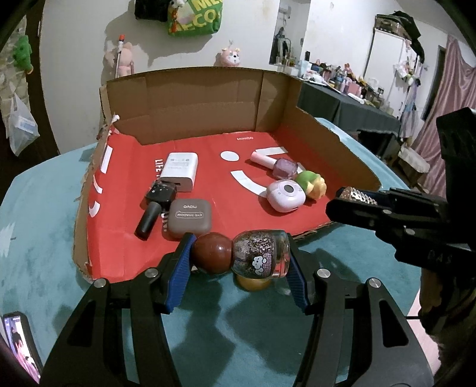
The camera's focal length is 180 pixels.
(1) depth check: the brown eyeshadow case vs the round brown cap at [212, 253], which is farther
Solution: the brown eyeshadow case
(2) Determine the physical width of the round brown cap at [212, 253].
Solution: 2.3 centimeters
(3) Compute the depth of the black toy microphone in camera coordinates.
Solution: 19.3 centimeters
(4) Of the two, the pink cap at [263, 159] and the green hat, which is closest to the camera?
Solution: the green hat
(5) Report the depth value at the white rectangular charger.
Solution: 22.7 centimeters
